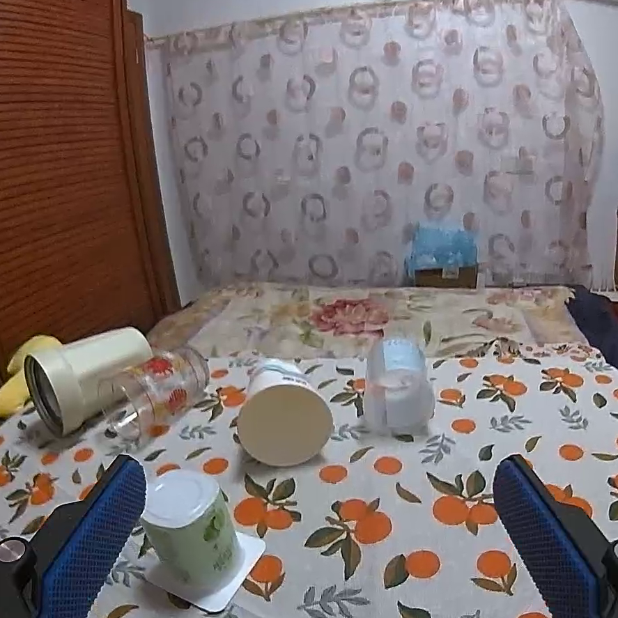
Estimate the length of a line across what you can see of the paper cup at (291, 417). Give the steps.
Actual size: about 7.0 cm
Edges: (244, 402), (331, 431)
Apparent size = sqrt((331 - 244)^2 + (431 - 402)^2) = 92 px
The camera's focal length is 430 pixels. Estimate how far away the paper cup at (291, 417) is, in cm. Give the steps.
Depth = focal length * actual size / apparent size = 430 * 7.0 / 92 = 32.7 cm
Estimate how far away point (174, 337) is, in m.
1.193
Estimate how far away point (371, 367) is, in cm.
37.5
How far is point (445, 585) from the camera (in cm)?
20.9
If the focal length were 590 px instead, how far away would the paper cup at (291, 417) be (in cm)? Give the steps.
Depth = focal length * actual size / apparent size = 590 * 7.0 / 92 = 44.9 cm
